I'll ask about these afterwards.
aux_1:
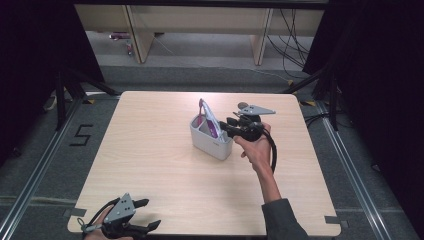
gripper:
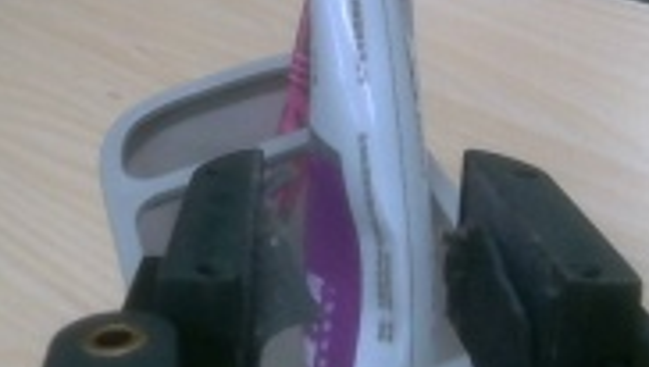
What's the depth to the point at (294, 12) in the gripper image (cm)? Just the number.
44.2
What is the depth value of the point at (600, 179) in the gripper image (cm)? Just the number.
33.0
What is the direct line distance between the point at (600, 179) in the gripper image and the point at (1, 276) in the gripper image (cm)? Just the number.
25.6
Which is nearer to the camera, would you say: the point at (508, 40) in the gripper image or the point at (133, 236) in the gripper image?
point at (133, 236) in the gripper image
